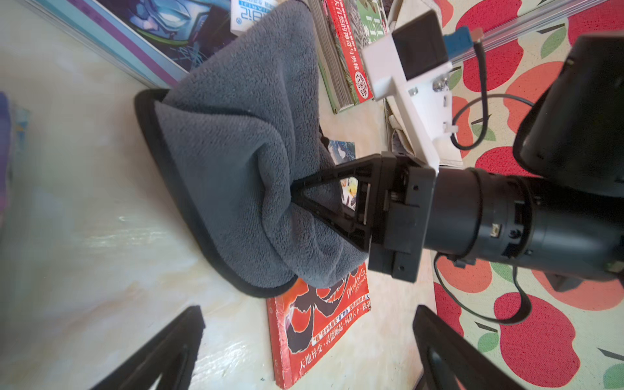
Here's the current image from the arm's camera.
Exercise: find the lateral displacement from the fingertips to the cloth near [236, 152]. Left by 43 millimeters
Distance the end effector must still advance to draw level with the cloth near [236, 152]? 64 millimeters
